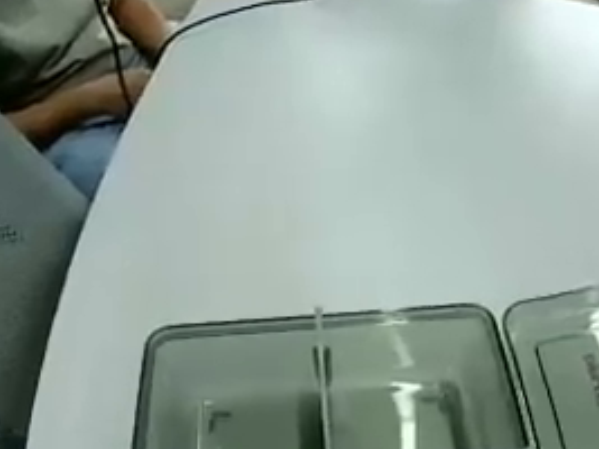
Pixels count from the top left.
Checking: how far is the point at (155, 389) from my camera right now?
(1) 25.9 inches
(2) 11.9 inches
(3) 5.4 inches
3
Checking: how far is the point at (41, 3) from my camera right now?
(1) 57.4 inches
(2) 29.4 inches
2
Checking: how far is the point at (517, 61) from my camera right now?
(1) 16.0 inches
(2) 71.6 inches
(3) 33.9 inches
(4) 7.6 inches
1
Checking: how far is the point at (512, 288) from my camera right now?
(1) 16.0 inches
(2) 4.2 inches
(3) 8.2 inches
3
Checking: how far is the point at (429, 245) from my camera right now?
(1) 5.9 inches
(2) 9.1 inches
2
Checking: how far is the point at (467, 209) from my camera right now?
(1) 9.8 inches
(2) 4.7 inches
(3) 6.8 inches
1
Quick one: depth of the point at (440, 414)?
(1) 2.1 inches
(2) 6.4 inches
(3) 4.4 inches
(4) 3.0 inches
2
